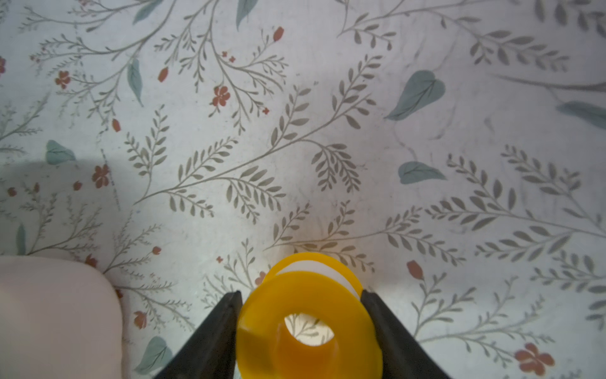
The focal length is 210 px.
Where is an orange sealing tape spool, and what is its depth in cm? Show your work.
Position in the image: (310, 285)
Edges: (239, 315), (369, 315)
Size in pixels = 369 − 239 = 130 px
Real size ≈ 4.9 cm
Distance from the camera = focal length × real size / size in pixels = 210 × 4.9 / 130 = 7.9 cm
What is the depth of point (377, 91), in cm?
12.1
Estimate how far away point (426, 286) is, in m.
0.114
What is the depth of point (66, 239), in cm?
16.2
